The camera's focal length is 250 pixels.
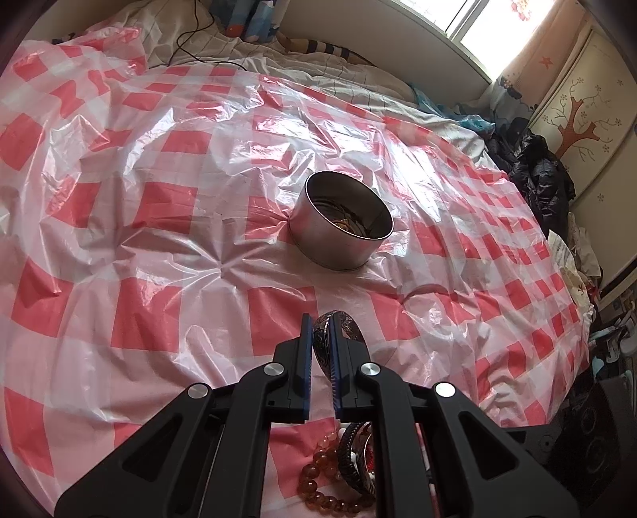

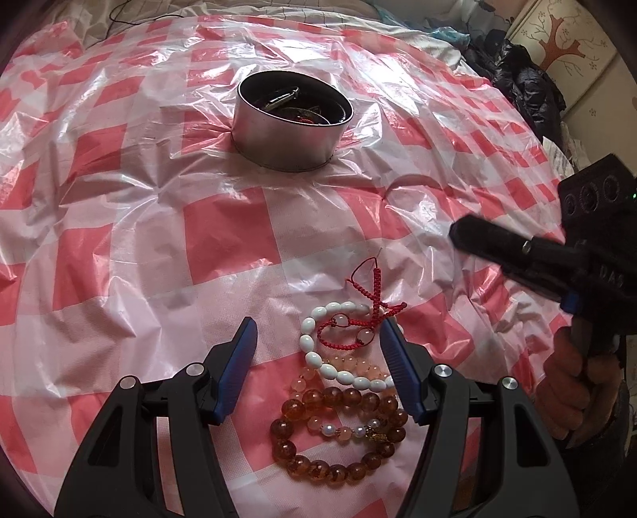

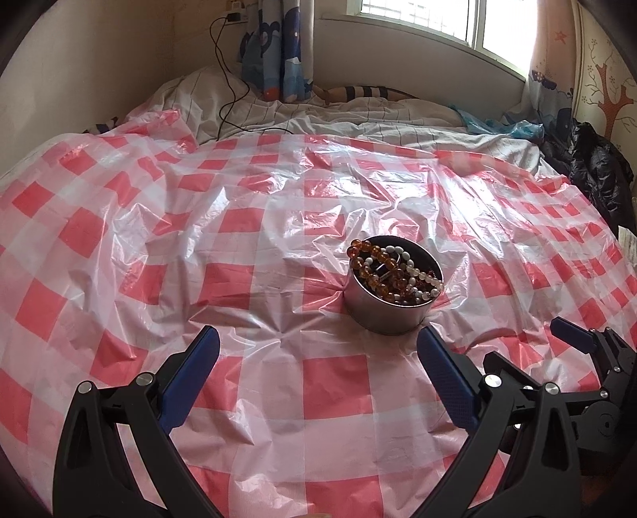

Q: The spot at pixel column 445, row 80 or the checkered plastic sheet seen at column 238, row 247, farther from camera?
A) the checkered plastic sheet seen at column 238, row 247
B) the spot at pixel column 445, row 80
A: B) the spot at pixel column 445, row 80
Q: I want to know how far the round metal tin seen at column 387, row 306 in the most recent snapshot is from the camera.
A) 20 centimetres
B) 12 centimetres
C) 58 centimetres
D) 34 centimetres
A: A) 20 centimetres
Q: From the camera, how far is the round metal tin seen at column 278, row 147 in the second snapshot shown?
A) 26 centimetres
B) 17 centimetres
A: B) 17 centimetres
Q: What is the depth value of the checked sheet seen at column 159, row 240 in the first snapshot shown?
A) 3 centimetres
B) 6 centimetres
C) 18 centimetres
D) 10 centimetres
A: C) 18 centimetres
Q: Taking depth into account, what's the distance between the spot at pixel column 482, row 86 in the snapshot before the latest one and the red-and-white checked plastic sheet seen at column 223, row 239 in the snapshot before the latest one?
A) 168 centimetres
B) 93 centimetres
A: B) 93 centimetres
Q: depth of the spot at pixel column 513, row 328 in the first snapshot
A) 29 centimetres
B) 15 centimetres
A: A) 29 centimetres
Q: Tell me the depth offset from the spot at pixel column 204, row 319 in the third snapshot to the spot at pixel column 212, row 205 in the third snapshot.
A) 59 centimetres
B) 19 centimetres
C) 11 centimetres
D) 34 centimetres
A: C) 11 centimetres
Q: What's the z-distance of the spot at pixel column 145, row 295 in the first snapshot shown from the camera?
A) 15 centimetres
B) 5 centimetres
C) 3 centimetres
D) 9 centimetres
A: A) 15 centimetres
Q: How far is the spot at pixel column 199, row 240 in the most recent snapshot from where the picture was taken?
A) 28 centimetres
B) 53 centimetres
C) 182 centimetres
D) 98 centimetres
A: A) 28 centimetres
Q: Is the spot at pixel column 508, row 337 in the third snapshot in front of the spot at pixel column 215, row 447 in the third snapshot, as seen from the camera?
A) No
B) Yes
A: A) No
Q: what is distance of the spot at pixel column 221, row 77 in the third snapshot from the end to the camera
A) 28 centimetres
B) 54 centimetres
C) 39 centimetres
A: C) 39 centimetres
